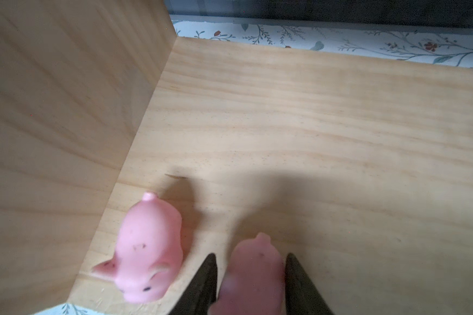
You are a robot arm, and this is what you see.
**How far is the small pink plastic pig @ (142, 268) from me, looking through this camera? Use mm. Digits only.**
84

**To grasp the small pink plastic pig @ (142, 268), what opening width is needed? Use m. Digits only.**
0.034

